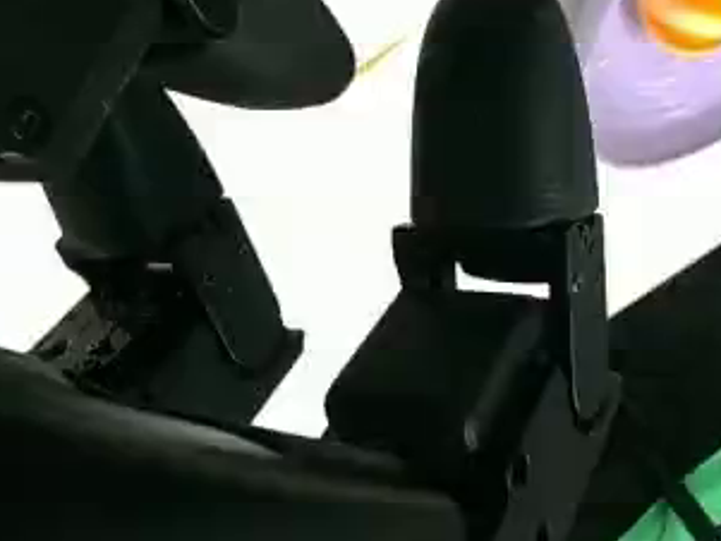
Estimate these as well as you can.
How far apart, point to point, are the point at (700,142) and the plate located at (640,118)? 0.046 m
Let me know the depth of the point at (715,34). 0.337 m
